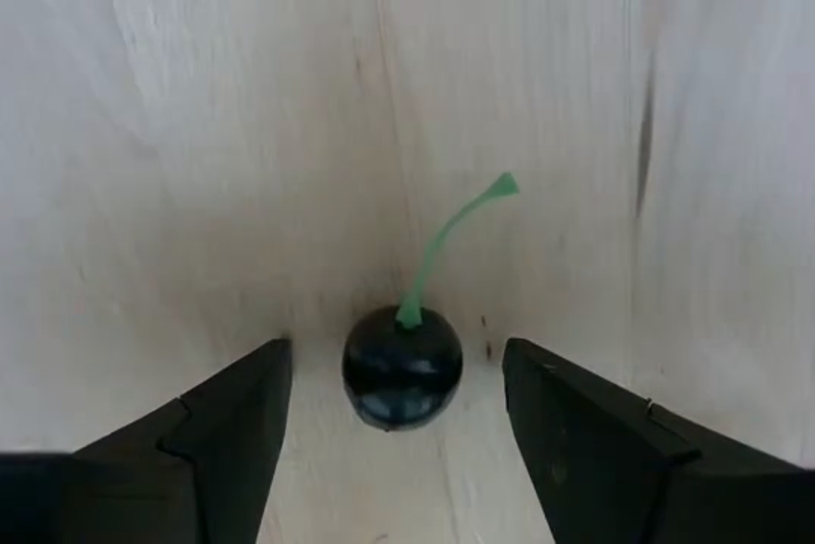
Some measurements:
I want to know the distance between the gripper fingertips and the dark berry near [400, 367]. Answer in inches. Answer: About 0.8 inches
